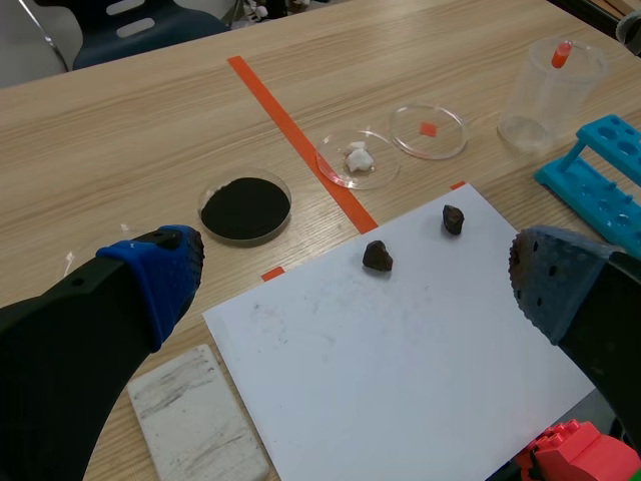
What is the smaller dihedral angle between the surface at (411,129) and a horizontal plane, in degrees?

Roughly 0°

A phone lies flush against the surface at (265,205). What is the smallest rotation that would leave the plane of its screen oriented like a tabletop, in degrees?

Roughly 2°

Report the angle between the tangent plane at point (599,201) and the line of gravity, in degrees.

Roughly 87°

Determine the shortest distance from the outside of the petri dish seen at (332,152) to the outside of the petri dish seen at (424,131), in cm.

Roughly 0.9 centimetres

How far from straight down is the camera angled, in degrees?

Roughly 35°

